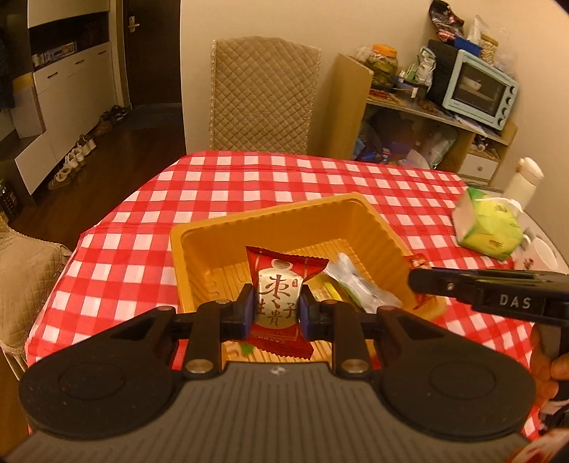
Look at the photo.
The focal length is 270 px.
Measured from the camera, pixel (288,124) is 1.064m away.
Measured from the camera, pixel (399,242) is 0.318m away.
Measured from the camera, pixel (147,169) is 1.737m away.
